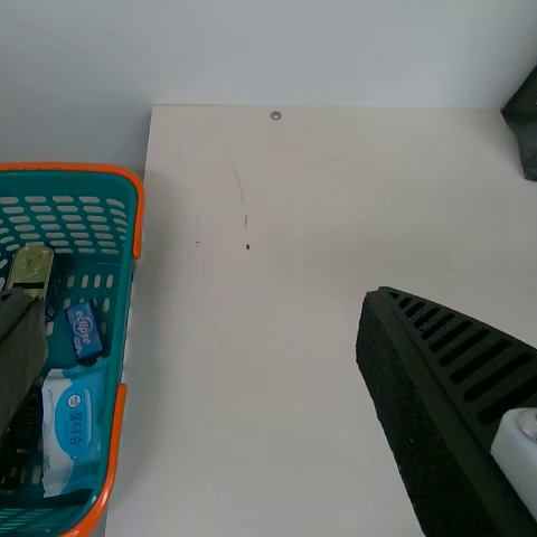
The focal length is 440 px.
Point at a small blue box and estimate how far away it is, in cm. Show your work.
Position in the image: (78, 313)
Edge pixels: (71, 336), (97, 329)
Size in pixels = √((97 − 71)² + (336 − 329)²) = 27 px
Physical size ≈ 3.5 cm
Depth = focal length × physical size ÷ size in pixels = 440 × 3.5 ÷ 27 = 57.0 cm
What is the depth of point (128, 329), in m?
0.457
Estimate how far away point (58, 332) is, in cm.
59.2
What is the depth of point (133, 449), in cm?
40.5
